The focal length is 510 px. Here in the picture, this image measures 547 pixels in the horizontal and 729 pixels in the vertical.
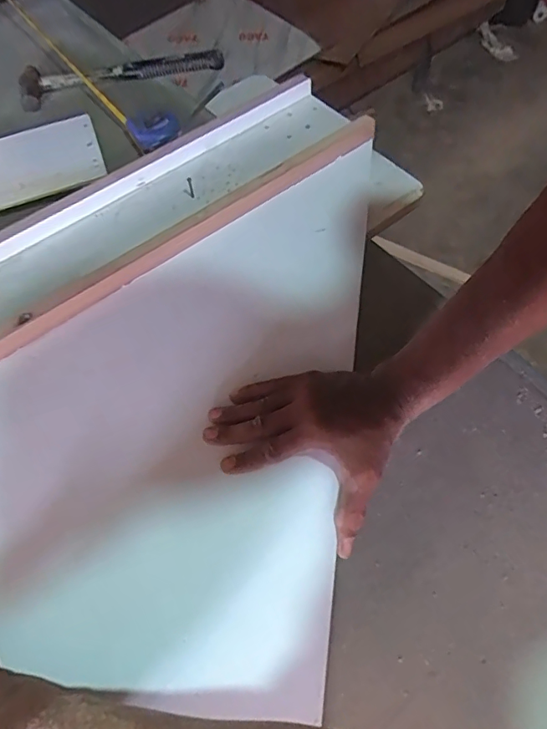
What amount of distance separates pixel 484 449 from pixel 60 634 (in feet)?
1.278

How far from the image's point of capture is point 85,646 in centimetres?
38.9

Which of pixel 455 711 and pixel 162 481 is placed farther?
pixel 162 481

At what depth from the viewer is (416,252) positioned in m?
1.634

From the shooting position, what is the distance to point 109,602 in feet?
1.321

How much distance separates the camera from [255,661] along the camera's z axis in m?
0.384

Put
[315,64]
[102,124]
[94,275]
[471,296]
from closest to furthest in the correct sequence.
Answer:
[471,296] → [94,275] → [102,124] → [315,64]

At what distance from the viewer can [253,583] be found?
41.2 cm

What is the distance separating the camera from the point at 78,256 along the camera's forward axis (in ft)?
2.082

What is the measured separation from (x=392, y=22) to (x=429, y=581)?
7.858 ft

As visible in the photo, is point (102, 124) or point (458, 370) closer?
point (458, 370)

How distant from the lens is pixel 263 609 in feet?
1.321

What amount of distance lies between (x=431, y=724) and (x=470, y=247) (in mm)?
1620

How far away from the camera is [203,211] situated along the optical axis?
0.585 meters

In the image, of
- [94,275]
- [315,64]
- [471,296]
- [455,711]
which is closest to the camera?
[455,711]

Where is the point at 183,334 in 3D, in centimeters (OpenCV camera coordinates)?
(-9.5, -3.1, 53.8)

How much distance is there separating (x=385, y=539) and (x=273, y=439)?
126 mm

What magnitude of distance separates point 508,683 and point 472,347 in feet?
0.845

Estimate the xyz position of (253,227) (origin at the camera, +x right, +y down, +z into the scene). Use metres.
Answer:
(-0.025, -0.166, 0.619)

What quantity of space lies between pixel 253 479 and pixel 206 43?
7.152ft

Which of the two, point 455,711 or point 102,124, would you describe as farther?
point 102,124

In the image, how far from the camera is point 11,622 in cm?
39.9

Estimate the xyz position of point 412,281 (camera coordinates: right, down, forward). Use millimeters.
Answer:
(154, -92, 563)
